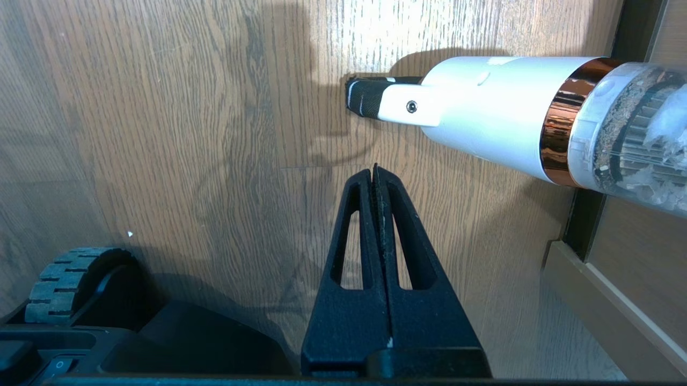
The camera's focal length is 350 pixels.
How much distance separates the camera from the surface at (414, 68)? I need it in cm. About 38.2 cm.
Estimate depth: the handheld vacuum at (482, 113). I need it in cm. About 22.8 cm.
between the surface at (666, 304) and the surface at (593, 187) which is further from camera The surface at (666, 304).
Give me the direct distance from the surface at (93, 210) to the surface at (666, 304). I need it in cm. About 65.1 cm.
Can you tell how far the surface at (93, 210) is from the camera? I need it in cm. About 45.8 cm.
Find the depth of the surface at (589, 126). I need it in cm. About 17.0 cm.
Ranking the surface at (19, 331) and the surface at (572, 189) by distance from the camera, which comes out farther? The surface at (572, 189).
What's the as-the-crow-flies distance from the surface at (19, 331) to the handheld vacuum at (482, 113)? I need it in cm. About 44.6 cm.
